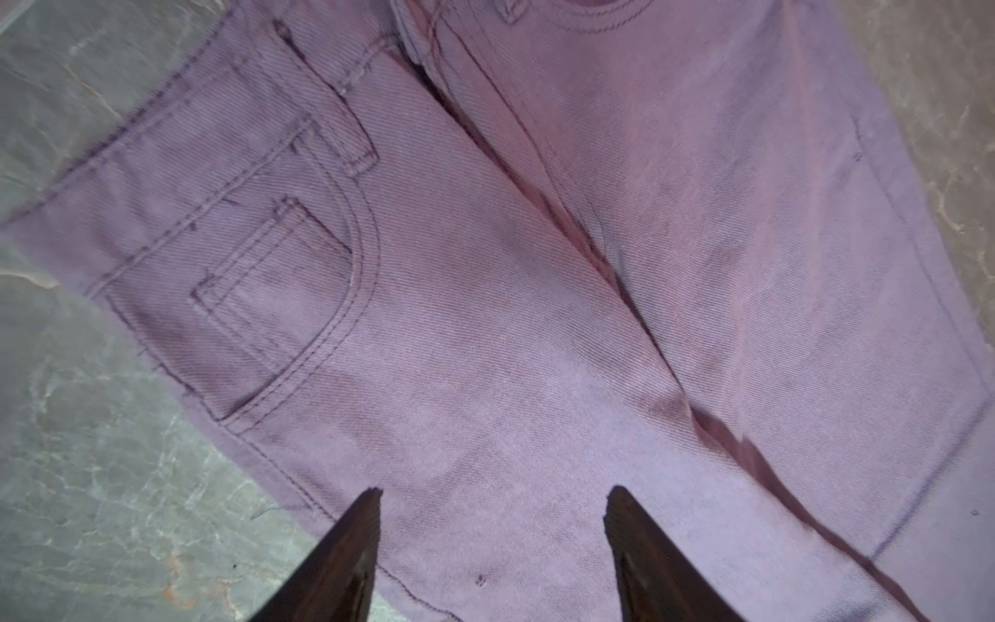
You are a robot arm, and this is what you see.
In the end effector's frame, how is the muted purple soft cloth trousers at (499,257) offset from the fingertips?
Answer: right 2 mm, then up 34 mm, then forward 93 mm
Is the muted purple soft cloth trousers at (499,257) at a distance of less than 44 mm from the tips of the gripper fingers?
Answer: no
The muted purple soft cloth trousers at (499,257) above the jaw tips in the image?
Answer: yes
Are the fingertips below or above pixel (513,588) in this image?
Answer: above
